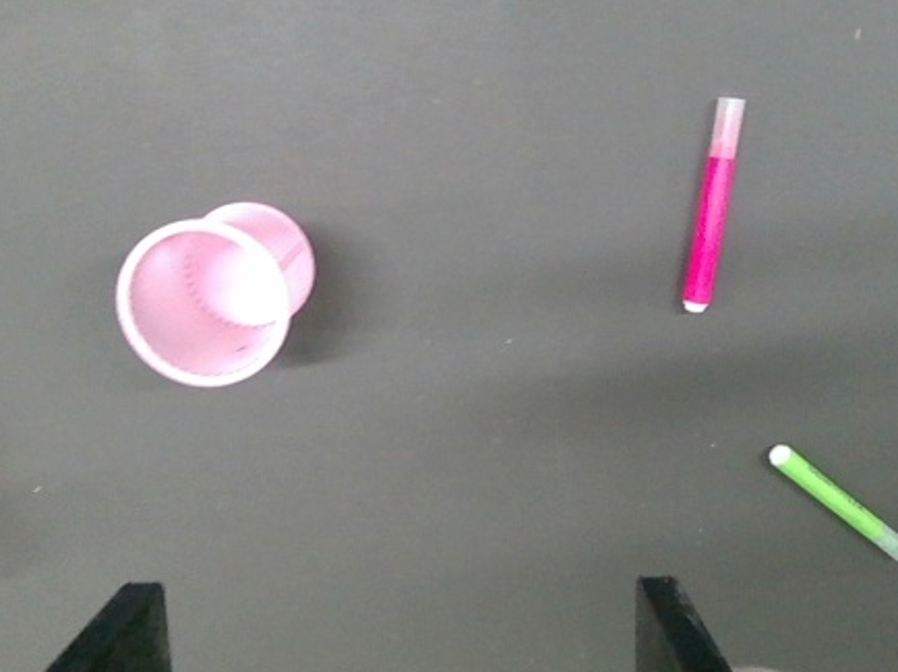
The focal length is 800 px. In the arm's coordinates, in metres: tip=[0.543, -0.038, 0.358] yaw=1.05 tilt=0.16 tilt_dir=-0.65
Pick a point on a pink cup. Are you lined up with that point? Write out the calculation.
Pink cup: pixel (212, 288)
Where the gripper would land: (450, 284)
Gap right in the image ≈ -0.151 m
Gap up in the image ≈ 0.003 m
Image right, in the arm's axes = (cos(yaw), sin(yaw)) = (cos(1.05), sin(1.05)) = (0.498, 0.867)
Image up, in the arm's axes = (-sin(yaw), cos(yaw)) = (-0.867, 0.498)
Move = gap right * image right + gap up * image up = -0.151 * (0.498, 0.867) + 0.003 * (-0.867, 0.498) = (-0.078, -0.129) m
Target = tip + move = (0.543, -0.038) + (-0.078, -0.129) = (0.465, -0.167) m
Length of the move = sqrt((-0.078)^2 + (-0.129)^2) = 0.151 m
Lined up (within 0.02 m)? 0.151 >= 0.02, so no
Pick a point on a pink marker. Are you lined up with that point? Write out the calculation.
Pink marker: pixel (712, 207)
Where the gripper would land: (450, 284)
Gap right in the image ≈ 0.163 m
Gap up in the image ≈ 0.047 m
Image right, in the arm's axes = (cos(yaw), sin(yaw)) = (cos(1.05), sin(1.05)) = (0.498, 0.867)
Image up, in the arm's axes = (-sin(yaw), cos(yaw)) = (-0.867, 0.498)
Move = gap right * image right + gap up * image up = 0.163 * (0.498, 0.867) + 0.047 * (-0.867, 0.498) = (0.040, 0.165) m
Target = tip + move = (0.543, -0.038) + (0.040, 0.165) = (0.583, 0.127) m
Length of the move = sqrt(0.040^2 + 0.165^2) = 0.170 m
Lined up (within 0.02 m)? 0.170 >= 0.02, so no
